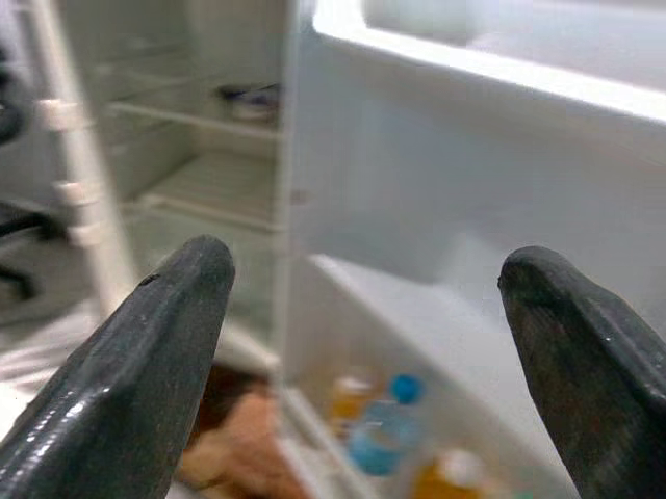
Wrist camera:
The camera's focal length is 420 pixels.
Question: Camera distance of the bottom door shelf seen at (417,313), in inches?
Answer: Somewhere near 13.9 inches.

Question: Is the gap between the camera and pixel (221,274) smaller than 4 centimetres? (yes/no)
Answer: No.

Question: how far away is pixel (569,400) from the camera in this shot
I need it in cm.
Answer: I'd estimate 7.3 centimetres.

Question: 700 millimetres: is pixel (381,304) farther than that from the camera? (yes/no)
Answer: No.

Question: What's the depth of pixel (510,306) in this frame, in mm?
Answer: The depth is 96 millimetres.

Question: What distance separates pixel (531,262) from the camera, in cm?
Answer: The camera is 8.8 centimetres from pixel (531,262).

